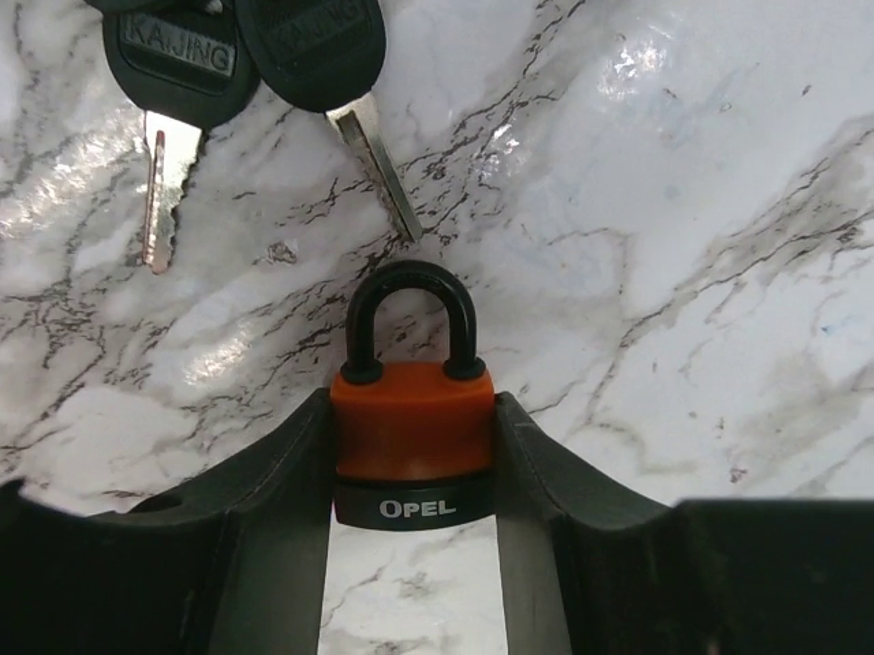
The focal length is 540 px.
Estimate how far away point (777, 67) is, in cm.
12.6
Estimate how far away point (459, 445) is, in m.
0.137
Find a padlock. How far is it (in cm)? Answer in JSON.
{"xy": [414, 419], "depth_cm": 13.2}
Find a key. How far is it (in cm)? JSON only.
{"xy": [317, 51], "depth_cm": 10.0}
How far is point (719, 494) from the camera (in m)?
0.208
